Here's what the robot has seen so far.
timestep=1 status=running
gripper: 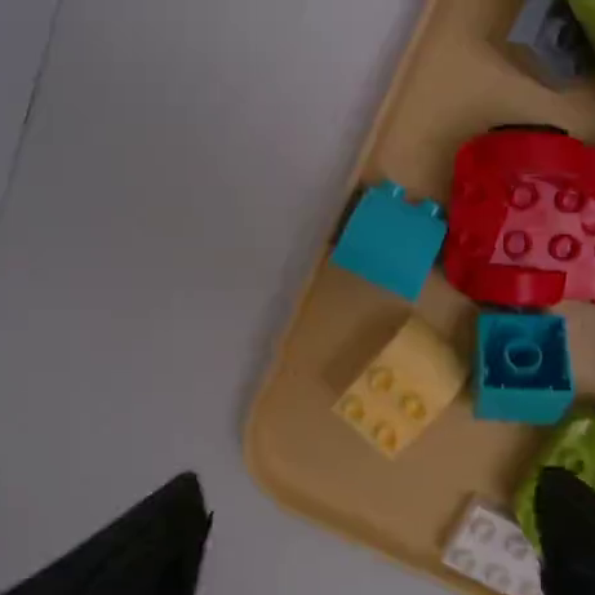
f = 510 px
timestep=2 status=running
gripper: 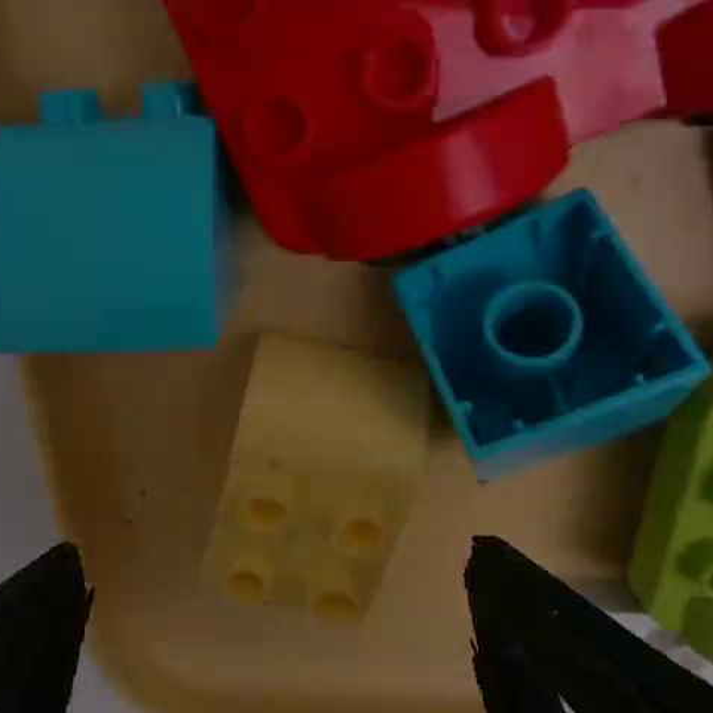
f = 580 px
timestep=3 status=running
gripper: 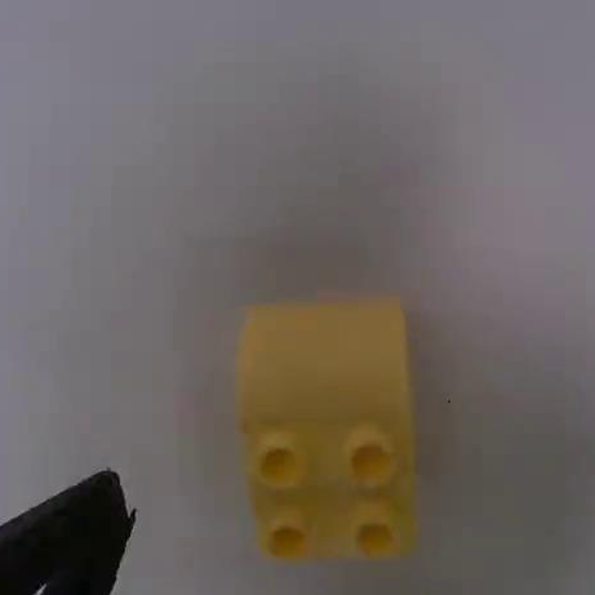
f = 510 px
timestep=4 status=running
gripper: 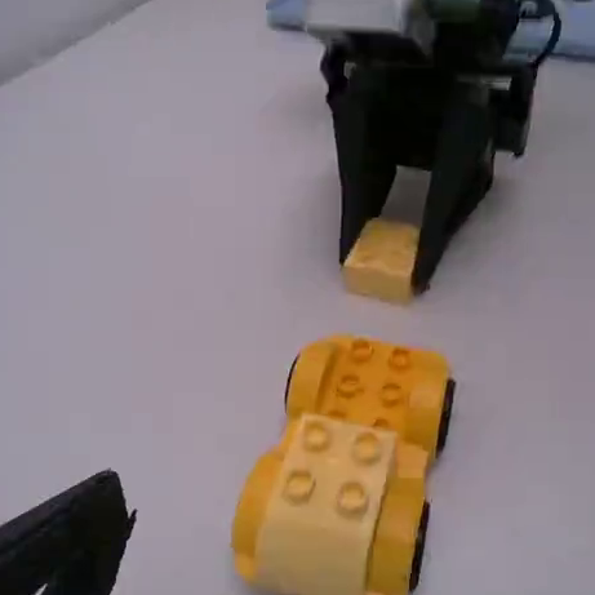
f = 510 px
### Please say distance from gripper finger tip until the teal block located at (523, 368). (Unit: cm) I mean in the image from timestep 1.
10.4 cm

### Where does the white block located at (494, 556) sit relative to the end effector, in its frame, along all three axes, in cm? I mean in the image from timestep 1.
right 5.3 cm, then down 11.5 cm, then forward 7.7 cm

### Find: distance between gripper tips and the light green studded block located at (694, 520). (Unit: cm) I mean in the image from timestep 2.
7.1 cm

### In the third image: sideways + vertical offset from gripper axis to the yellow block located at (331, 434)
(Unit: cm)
left 0.7 cm, then up 1.4 cm

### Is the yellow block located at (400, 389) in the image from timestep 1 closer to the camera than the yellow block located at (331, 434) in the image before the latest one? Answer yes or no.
no

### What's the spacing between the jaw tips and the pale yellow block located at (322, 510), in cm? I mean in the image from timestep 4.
5.6 cm

